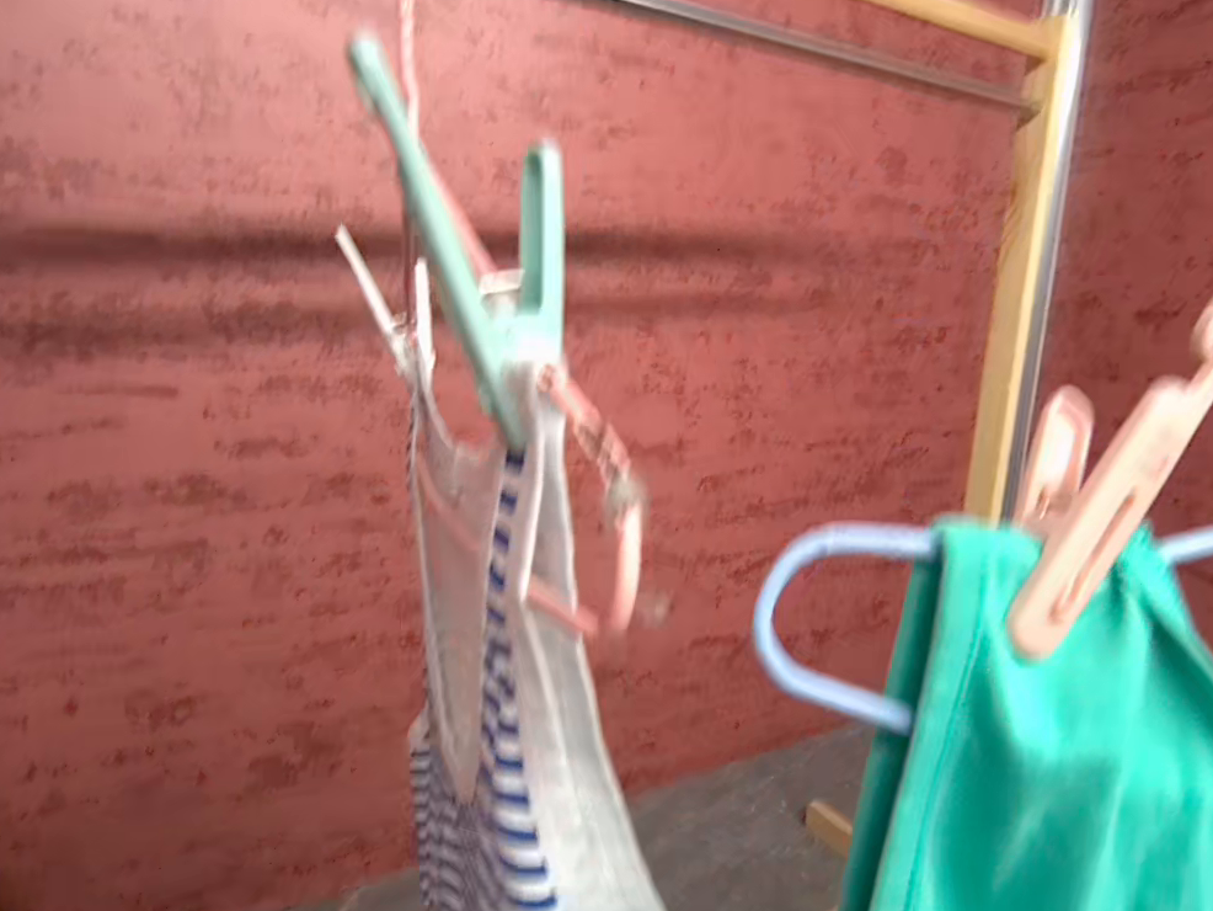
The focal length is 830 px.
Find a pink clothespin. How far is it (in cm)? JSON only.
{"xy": [1121, 493], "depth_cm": 16.6}
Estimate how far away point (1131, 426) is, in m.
0.167
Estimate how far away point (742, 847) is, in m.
0.742
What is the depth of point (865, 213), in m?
0.786
